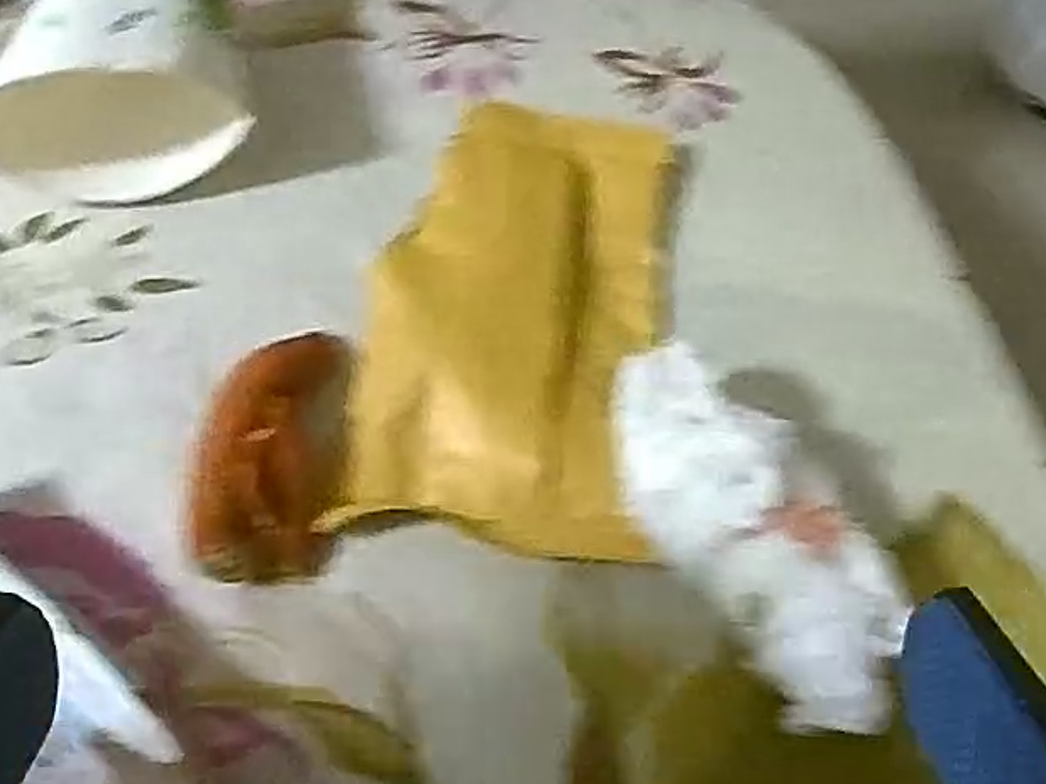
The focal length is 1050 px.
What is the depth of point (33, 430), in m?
0.248
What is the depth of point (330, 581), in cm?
22.1
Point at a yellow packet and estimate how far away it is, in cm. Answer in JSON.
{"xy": [520, 329], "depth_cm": 24.6}
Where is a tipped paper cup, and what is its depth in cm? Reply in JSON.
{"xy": [112, 56], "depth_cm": 25.8}
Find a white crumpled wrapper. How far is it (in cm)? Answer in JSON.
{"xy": [759, 547], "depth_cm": 19.4}
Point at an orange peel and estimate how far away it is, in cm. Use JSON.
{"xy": [276, 454], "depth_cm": 22.2}
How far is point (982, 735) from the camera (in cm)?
8.9
